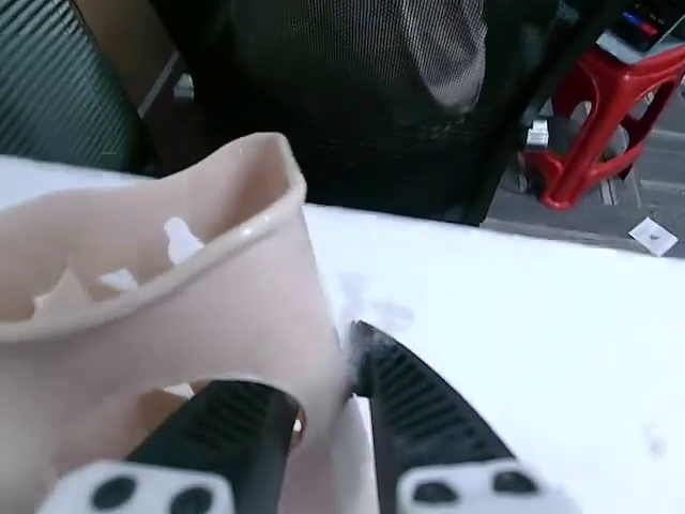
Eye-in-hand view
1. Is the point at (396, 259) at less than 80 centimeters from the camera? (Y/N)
Y.
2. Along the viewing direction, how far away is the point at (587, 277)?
Around 38.0 centimeters.
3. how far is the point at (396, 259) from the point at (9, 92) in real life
Around 89.4 centimeters.
